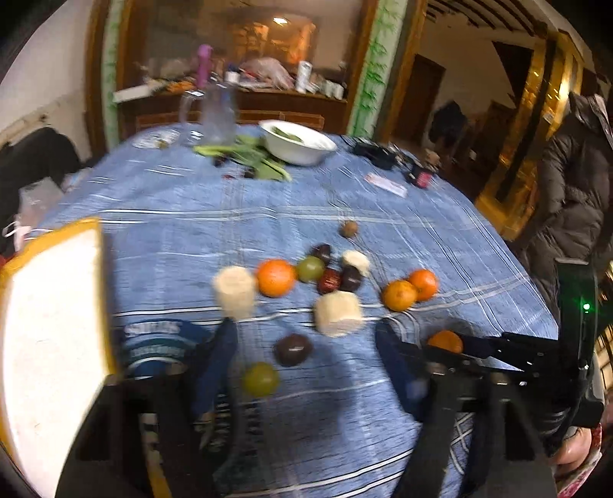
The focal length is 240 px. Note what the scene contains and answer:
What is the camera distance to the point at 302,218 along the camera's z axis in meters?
0.296

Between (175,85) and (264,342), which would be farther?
(175,85)

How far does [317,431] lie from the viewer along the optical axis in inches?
5.04

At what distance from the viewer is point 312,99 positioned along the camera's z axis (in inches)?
36.17

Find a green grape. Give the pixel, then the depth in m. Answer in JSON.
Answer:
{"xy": [261, 379], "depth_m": 0.136}

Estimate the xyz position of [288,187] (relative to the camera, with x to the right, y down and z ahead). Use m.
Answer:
(-0.026, -0.105, 0.340)

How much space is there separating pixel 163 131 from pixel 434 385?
69.2 centimetres

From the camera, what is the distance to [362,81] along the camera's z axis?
978 millimetres

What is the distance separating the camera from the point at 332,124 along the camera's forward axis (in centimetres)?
103.3

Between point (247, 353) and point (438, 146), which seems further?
point (438, 146)

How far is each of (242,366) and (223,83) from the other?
0.469 meters

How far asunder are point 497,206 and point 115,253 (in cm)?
245.0

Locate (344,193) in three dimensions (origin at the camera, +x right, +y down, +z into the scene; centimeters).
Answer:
(6.3, -10.5, 36.9)

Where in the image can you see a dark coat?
(571, 184)

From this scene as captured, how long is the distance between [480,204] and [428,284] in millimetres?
2307

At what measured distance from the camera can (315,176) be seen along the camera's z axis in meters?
0.393

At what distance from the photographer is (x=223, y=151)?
0.400 metres

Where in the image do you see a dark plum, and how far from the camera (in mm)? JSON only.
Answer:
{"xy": [293, 349], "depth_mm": 156}

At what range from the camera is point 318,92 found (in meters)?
0.947

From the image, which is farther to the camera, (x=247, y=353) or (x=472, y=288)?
(x=472, y=288)
